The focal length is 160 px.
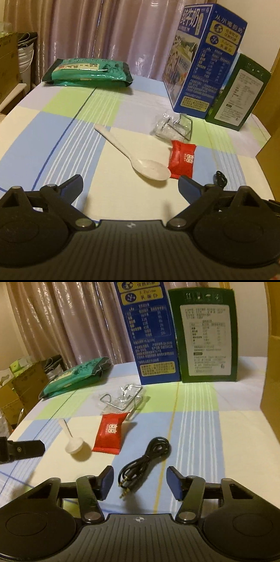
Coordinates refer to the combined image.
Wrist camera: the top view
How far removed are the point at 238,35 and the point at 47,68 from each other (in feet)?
4.721

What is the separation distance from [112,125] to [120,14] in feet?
3.658

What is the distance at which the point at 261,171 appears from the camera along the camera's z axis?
31.5cm

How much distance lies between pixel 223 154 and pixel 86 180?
283 millimetres

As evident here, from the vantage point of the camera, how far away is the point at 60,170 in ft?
0.658

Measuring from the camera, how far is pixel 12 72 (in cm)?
76.5

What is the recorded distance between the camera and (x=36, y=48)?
975mm

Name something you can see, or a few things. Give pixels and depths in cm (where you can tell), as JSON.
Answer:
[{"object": "white bucket", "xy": [26, 58], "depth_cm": 87.4}, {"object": "green carton", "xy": [238, 94], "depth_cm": 33.6}, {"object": "blue carton", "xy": [203, 64], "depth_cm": 30.1}, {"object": "curtain", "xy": [100, 28], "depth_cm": 97.6}, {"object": "crumpled clear plastic wrapper", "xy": [165, 129]}, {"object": "bent wire clip", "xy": [185, 127]}]

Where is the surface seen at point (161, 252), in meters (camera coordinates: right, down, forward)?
(0.008, 0.038, 0.045)

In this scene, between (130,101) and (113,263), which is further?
(130,101)

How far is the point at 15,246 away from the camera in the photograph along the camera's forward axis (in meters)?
0.035

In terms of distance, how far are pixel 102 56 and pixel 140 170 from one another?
1198 mm

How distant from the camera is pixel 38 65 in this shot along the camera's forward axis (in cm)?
109.7

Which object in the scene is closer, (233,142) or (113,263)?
(113,263)

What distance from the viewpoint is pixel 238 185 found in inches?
10.41

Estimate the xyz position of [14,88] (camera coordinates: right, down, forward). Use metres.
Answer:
(-0.885, -0.366, 0.842)

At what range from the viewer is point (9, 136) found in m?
0.206

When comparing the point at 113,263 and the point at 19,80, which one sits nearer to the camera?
the point at 113,263
